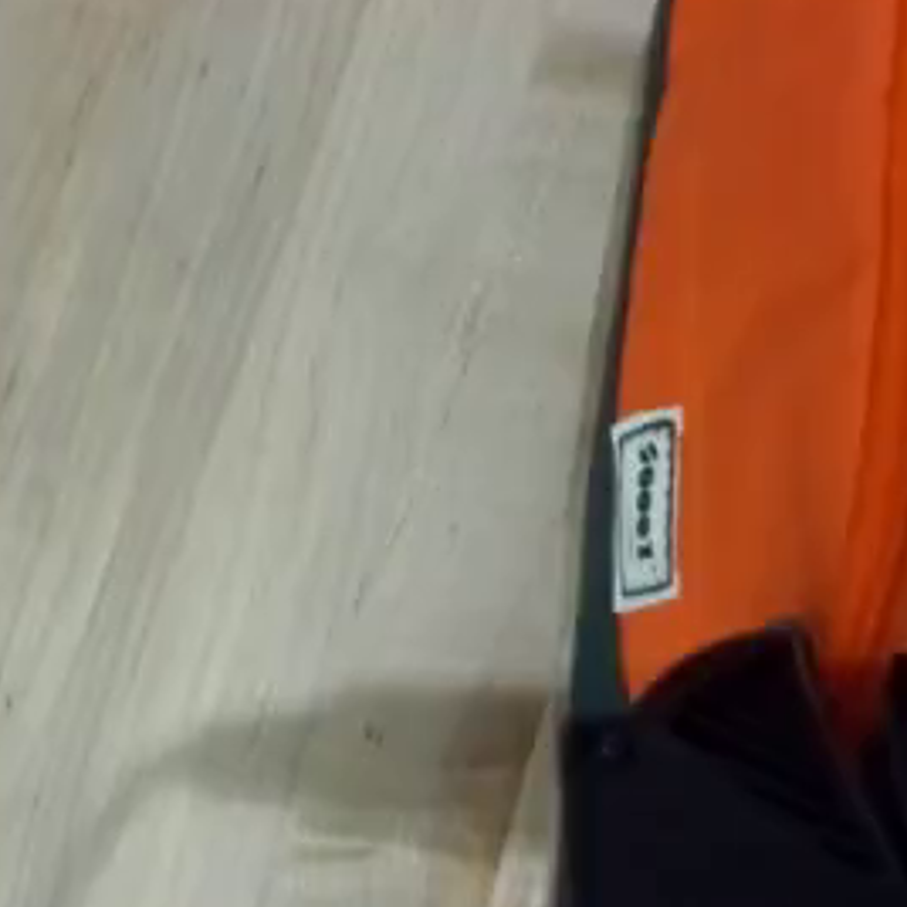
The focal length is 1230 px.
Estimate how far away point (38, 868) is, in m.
0.272
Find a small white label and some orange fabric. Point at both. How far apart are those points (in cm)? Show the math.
Small white label: at (651, 434), depth ~ 23.1 cm
Orange fabric: at (854, 160), depth ~ 20.6 cm
Difference in the image plane ~ 5.3 cm
Depth difference = 23.1 - 20.6 = 2.5 cm
Total distance = sqrt(difference in the image plane**2 + depth difference**2) = sqrt(5.3**2 + 2.5**2) = 5.9 cm
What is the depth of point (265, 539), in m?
0.283
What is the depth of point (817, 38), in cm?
21.7
